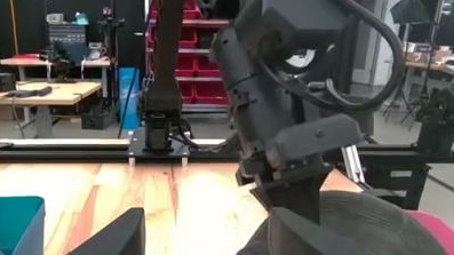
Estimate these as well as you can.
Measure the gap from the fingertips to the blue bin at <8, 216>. 15.7 inches
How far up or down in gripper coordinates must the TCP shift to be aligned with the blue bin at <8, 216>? down 6.2 inches
